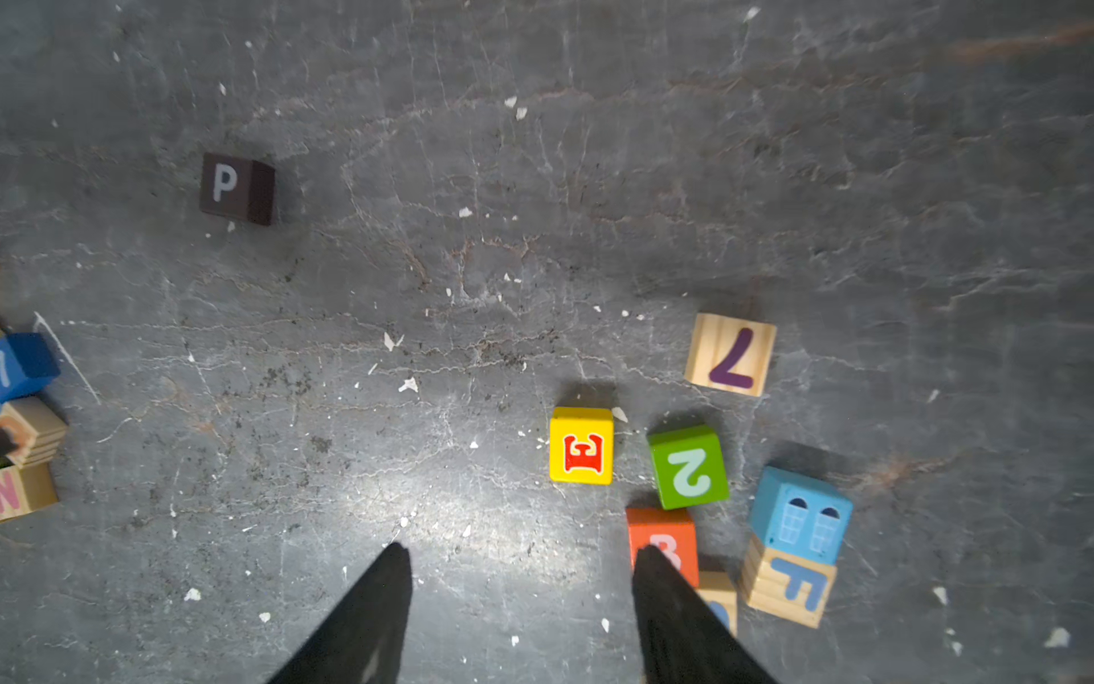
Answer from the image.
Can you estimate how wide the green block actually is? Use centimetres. 3.0cm
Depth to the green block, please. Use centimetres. 17.3cm
